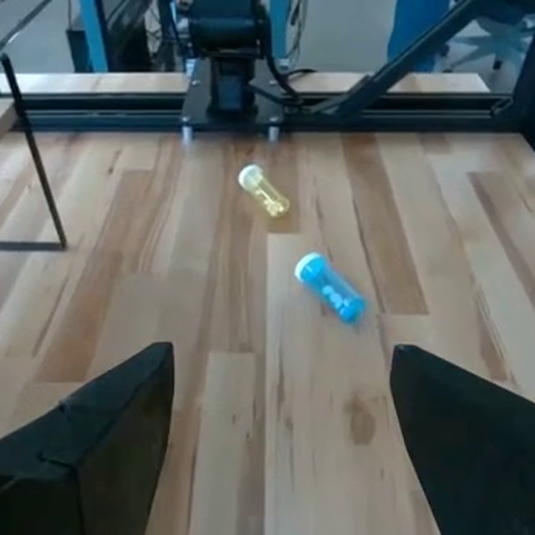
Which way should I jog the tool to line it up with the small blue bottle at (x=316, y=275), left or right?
right
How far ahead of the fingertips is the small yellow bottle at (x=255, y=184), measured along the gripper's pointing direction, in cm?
42.9
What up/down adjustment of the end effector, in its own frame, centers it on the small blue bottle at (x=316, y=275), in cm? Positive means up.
-8.3
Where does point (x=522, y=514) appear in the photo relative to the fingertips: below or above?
below
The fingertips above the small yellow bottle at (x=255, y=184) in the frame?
no
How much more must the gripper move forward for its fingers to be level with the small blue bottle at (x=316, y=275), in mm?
302
